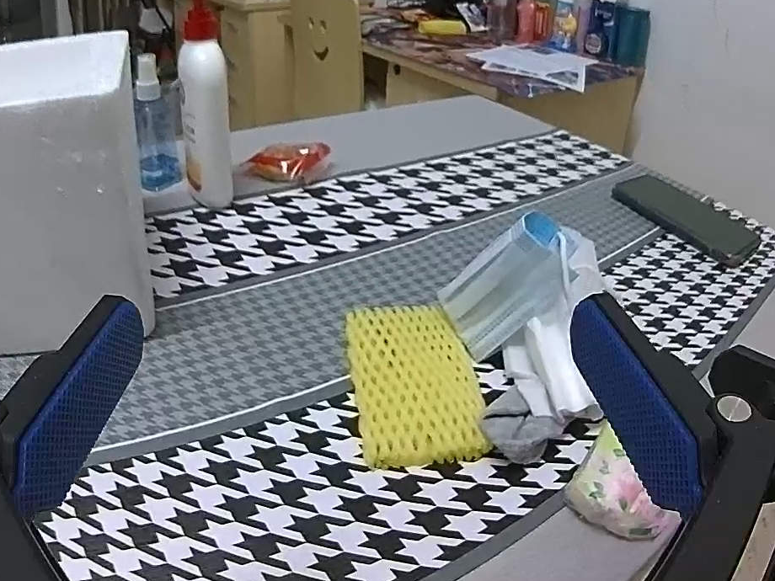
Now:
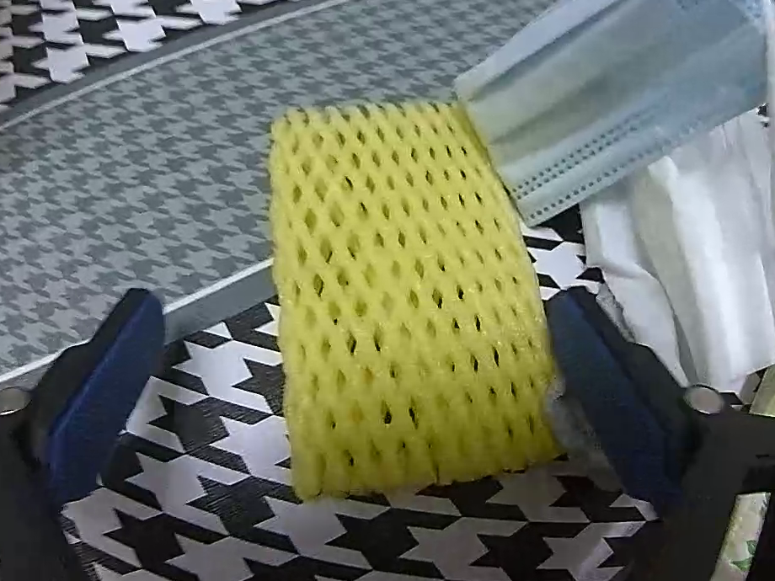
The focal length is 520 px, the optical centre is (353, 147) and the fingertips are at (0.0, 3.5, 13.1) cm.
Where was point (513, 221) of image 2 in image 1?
[467, 357]
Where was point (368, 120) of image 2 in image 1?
[395, 314]
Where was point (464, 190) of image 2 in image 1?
[442, 343]
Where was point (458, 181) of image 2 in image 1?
[439, 339]
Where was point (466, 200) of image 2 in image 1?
[443, 347]
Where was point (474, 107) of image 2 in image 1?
[447, 305]
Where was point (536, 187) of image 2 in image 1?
[478, 341]
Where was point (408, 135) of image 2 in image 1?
[415, 320]
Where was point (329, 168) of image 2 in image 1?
[377, 334]
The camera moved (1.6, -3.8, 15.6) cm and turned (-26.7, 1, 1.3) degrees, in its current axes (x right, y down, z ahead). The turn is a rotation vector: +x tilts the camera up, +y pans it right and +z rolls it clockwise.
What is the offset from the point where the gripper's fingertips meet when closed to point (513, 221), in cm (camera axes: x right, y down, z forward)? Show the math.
Match in image 1: (467, 357)
Lens distortion: too large to triangulate
Estimated depth ≈ 13.6 cm
Right of the camera = (x − centre x) × depth ÷ focal length = (513 − 353) × 13.6 ÷ 520 = 4.2 cm
Down from the camera = (y − centre y) × depth ÷ focal length = (221 − 147) × 13.6 ÷ 520 = 1.9 cm
From the fingertips = (right, down, depth) − fingertips = (4.2, 1.9, 13.6) − (0.0, 3.5, 13.1) = (4.2, -1.6, 0.5) cm
Would the fingertips close on that exact spot? maybe
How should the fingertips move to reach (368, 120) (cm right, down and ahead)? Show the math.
Match in image 1: (395, 314)
Lens distortion: too large to triangulate
Estimated depth ≈ 15.3 cm
Right of the camera = (x − centre x) × depth ÷ focal length = (368 − 353) × 15.3 ÷ 520 = 0.4 cm
Down from the camera = (y − centre y) × depth ÷ focal length = (120 − 147) × 15.3 ÷ 520 = -0.8 cm
From the fingertips = (right, down, depth) − fingertips = (0.4, -0.8, 15.3) − (0.0, 3.5, 13.1) = (0.4, -4.3, 2.2) cm
Would the fingertips close on that exact spot? no
